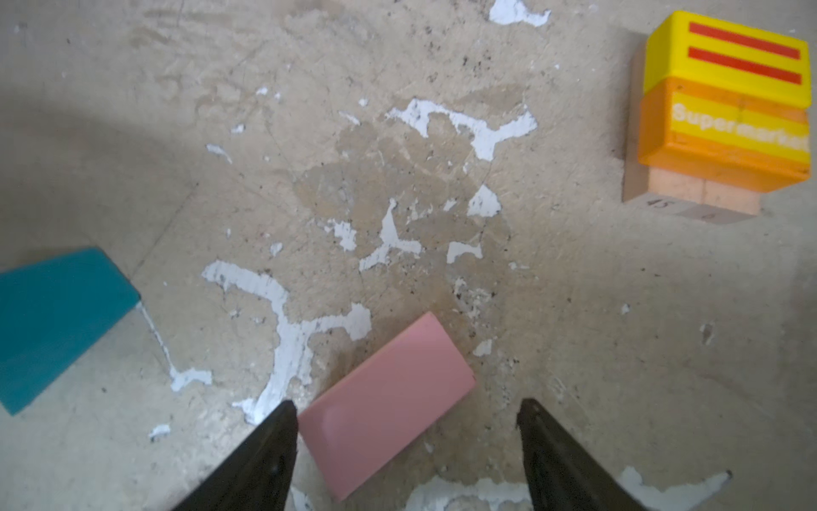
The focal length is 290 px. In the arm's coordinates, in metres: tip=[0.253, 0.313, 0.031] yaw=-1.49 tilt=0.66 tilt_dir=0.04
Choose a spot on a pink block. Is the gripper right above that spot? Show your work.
Pink block: pixel (367, 417)
Spot straight below the gripper: (403, 410)
Offset right in the image: about -0.013 m
Offset up in the image: about -0.002 m
Image right, in the arm's axes = (cos(yaw), sin(yaw)) = (cos(-1.49), sin(-1.49)) = (0.081, -0.997)
Image up, in the arm's axes = (-sin(yaw), cos(yaw)) = (0.997, 0.081)
Move = offset right * image right + offset up * image up = -0.013 * (0.081, -0.997) + (-0.002) * (0.997, 0.081) = (-0.003, 0.013) m
Goal = tip + move = (0.253, 0.313) + (-0.003, 0.013) = (0.250, 0.326) m
Length of the move = sqrt((-0.003)^2 + 0.013^2) = 0.013 m
Lined up (within 0.02 m)? 0.013 < 0.02, so yes
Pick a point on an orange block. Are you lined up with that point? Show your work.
Orange block: pixel (727, 137)
Spot straight below the gripper: (403, 410)
Offset right in the image: about 0.121 m
Offset up in the image: about 0.093 m
Image right, in the arm's axes = (cos(yaw), sin(yaw)) = (cos(-1.49), sin(-1.49)) = (0.081, -0.997)
Image up, in the arm's axes = (-sin(yaw), cos(yaw)) = (0.997, 0.081)
Move = offset right * image right + offset up * image up = 0.121 * (0.081, -0.997) + 0.093 * (0.997, 0.081) = (0.103, -0.113) m
Goal = tip + move = (0.253, 0.313) + (0.103, -0.113) = (0.356, 0.200) m
Length of the move = sqrt(0.103^2 + (-0.113)^2) = 0.153 m
Lined up (within 0.02 m)? 0.153 >= 0.02, so no
